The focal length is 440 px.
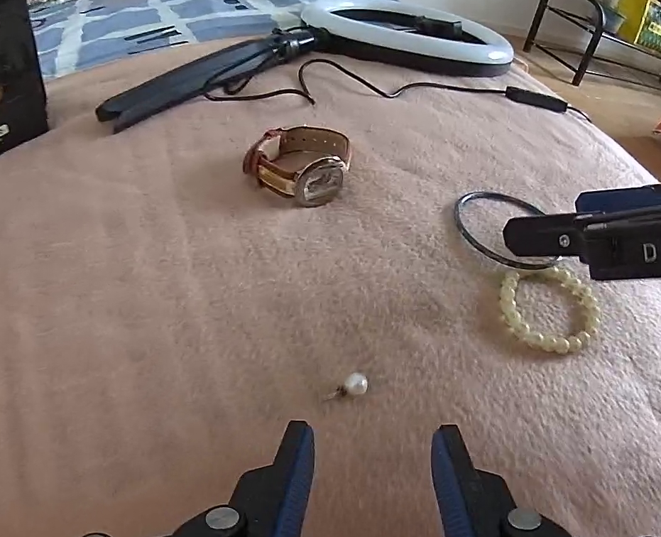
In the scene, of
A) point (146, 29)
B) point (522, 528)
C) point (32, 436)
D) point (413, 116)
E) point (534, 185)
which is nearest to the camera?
point (522, 528)

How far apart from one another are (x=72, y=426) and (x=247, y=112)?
0.790 ft

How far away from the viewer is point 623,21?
1370mm

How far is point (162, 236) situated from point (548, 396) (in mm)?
199

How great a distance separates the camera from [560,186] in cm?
28.3

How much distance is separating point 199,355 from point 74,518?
0.083m

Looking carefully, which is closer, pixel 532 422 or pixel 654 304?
pixel 532 422

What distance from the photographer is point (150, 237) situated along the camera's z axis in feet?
0.693

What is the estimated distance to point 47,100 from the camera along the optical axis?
0.311m

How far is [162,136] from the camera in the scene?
0.277 meters

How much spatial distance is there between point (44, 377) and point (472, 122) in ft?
1.108

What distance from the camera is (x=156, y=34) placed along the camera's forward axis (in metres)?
0.466

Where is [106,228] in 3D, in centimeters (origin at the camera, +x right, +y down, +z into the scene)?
(-12.0, -2.5, 21.4)

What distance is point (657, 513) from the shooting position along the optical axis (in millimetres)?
131

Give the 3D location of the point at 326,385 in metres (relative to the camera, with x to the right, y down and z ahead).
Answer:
(-0.002, 0.045, 0.165)

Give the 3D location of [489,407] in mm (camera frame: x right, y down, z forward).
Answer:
(64, 55, 163)

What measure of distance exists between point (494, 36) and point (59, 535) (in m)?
0.608

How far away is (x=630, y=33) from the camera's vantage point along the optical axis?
4.659 feet

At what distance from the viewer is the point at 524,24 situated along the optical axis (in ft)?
5.760

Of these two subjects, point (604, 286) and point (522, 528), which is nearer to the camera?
point (522, 528)

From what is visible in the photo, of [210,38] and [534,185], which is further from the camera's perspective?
[210,38]

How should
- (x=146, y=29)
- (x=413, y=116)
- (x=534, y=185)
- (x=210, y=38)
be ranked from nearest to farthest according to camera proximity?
(x=534, y=185) → (x=413, y=116) → (x=210, y=38) → (x=146, y=29)

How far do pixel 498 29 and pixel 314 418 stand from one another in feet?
7.034
